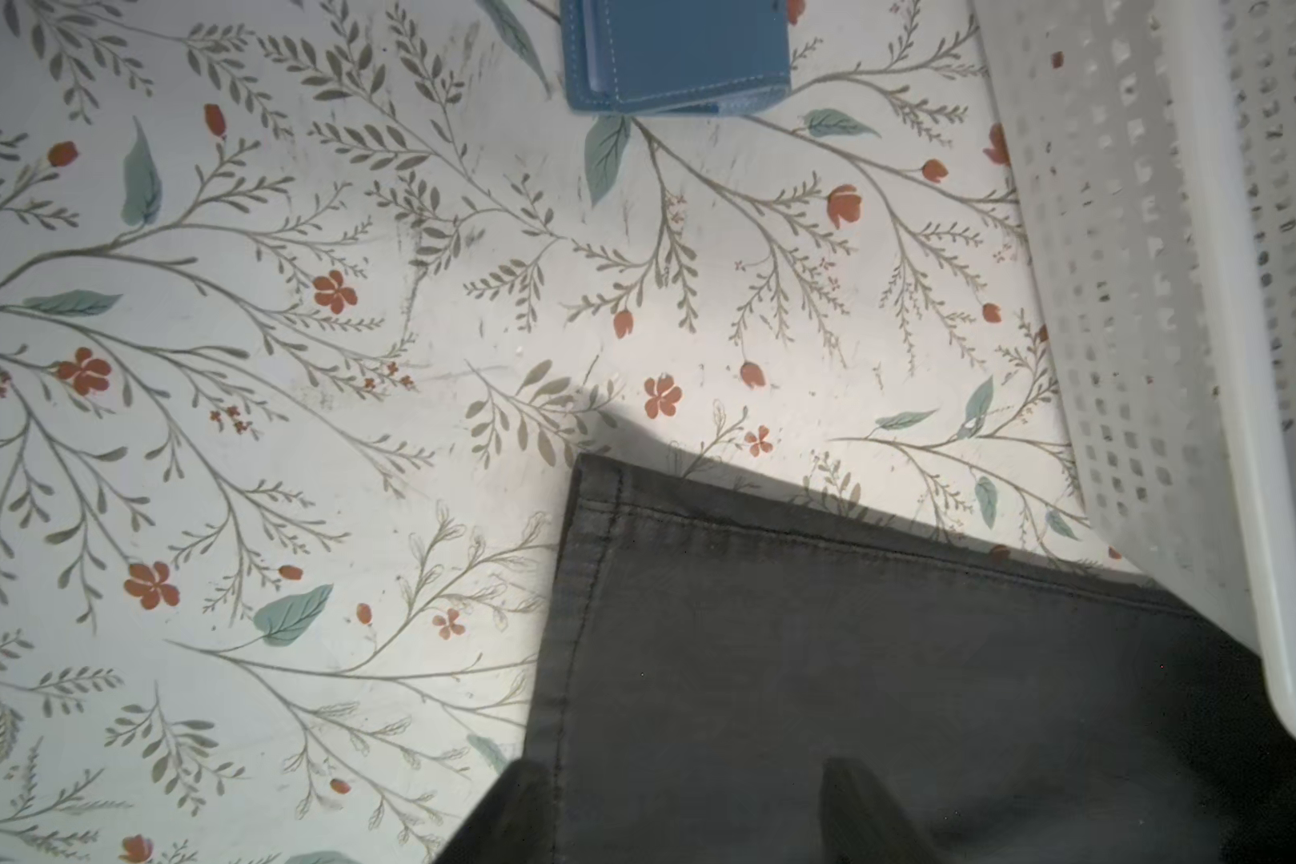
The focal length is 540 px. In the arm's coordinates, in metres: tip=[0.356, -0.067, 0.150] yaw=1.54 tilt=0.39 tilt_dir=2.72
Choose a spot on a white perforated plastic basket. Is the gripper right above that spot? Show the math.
White perforated plastic basket: at (1227, 138)
Spot straight below the gripper: (629, 569)
Offset right in the picture ≈ 0.132 m
Offset up in the picture ≈ 0.120 m
Picture right, in the arm's axes = (cos(yaw), sin(yaw)) = (cos(1.54), sin(1.54)) = (0.031, 1.000)
Picture up, in the arm's axes = (-sin(yaw), cos(yaw)) = (-1.000, 0.031)
Move = offset right × picture right + offset up × picture up = 0.132 × (0.031, 1.000) + 0.120 × (-1.000, 0.031) = (-0.116, 0.136) m
Target = tip + move = (0.356, -0.067) + (-0.116, 0.136) = (0.240, 0.069) m
Length of the move = √((-0.116)² + 0.136²) = 0.179 m
Lined up (within 0.02 m)? 0.179 ≥ 0.02, so no
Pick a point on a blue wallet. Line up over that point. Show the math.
Blue wallet: at (651, 54)
Spot straight below the gripper: (629, 569)
Offset right in the picture ≈ 0.009 m
Offset up in the picture ≈ 0.178 m
Picture right, in the arm's axes = (cos(yaw), sin(yaw)) = (cos(1.54), sin(1.54)) = (0.031, 1.000)
Picture up, in the arm's axes = (-sin(yaw), cos(yaw)) = (-1.000, 0.031)
Move = offset right × picture right + offset up × picture up = 0.009 × (0.031, 1.000) + 0.178 × (-1.000, 0.031) = (-0.178, 0.015) m
Target = tip + move = (0.356, -0.067) + (-0.178, 0.015) = (0.178, -0.052) m
Length of the move = √((-0.178)² + 0.015²) = 0.179 m
Lined up to begin with (within 0.02 m)? 0.179 ≥ 0.02, so no
